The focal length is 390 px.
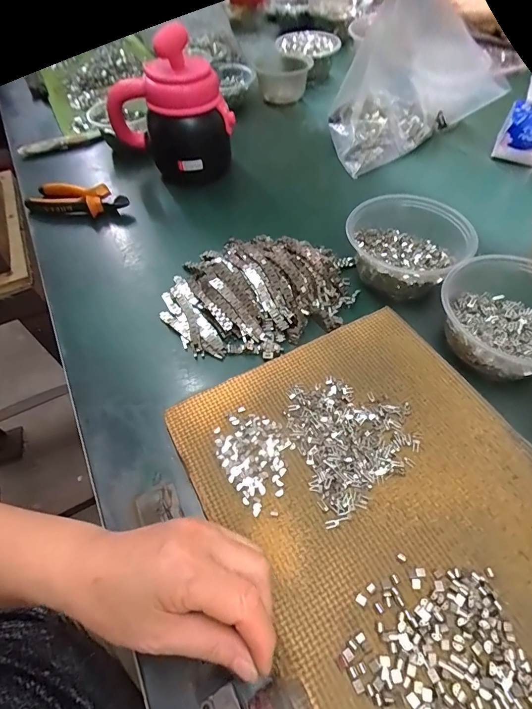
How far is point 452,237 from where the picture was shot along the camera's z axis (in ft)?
1.524

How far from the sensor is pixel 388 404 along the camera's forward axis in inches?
13.86

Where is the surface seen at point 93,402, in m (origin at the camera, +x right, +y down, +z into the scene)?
(-0.167, 0.047, 0.373)

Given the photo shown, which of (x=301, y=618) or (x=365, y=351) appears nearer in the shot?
(x=301, y=618)

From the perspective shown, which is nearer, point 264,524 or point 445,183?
point 264,524

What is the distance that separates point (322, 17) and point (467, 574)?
102.1cm

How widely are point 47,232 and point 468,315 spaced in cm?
56.1

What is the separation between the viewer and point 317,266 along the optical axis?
42.4cm

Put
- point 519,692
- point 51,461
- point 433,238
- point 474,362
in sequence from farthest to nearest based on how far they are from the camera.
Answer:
1. point 51,461
2. point 433,238
3. point 474,362
4. point 519,692

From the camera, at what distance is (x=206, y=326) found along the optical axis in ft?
1.358

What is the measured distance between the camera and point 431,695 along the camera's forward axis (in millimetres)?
233

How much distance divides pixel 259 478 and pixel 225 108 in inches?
19.17

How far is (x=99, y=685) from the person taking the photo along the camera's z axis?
30.6 centimetres

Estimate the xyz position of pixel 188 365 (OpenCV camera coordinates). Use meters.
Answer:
(-0.080, 0.011, 0.395)

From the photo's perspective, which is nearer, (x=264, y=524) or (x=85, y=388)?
(x=264, y=524)

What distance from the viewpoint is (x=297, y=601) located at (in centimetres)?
26.3

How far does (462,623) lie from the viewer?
0.253 meters

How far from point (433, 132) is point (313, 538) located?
0.657 m

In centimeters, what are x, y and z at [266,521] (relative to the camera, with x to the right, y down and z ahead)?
(0.1, 12.8, 29.6)

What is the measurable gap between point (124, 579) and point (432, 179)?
0.646 m

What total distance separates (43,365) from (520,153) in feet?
4.307

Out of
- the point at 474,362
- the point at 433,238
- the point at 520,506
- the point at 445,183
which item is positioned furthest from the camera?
the point at 445,183

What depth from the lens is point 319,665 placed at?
243mm
